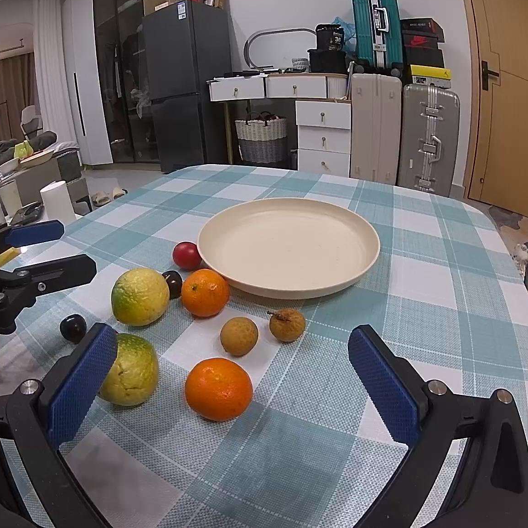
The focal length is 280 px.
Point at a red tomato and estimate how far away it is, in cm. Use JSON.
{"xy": [185, 253], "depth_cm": 28.6}
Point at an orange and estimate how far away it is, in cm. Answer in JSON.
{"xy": [218, 389], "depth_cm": 14.2}
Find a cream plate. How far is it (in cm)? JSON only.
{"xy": [287, 249], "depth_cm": 31.2}
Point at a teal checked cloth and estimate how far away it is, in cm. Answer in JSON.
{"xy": [309, 454], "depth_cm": 12.7}
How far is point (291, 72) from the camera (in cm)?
147.5
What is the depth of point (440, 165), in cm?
117.6
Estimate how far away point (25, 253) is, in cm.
36.9
